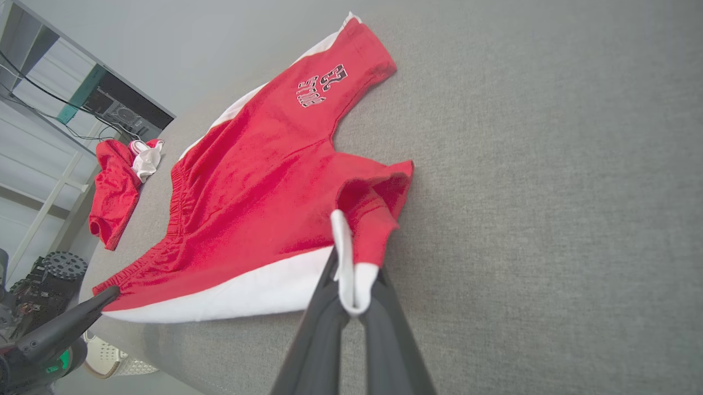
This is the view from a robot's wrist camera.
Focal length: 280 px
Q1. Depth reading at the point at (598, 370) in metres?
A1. 0.108

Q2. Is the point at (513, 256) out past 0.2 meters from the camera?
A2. No

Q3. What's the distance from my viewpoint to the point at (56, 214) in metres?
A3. 1.791

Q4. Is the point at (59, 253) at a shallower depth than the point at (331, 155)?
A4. No

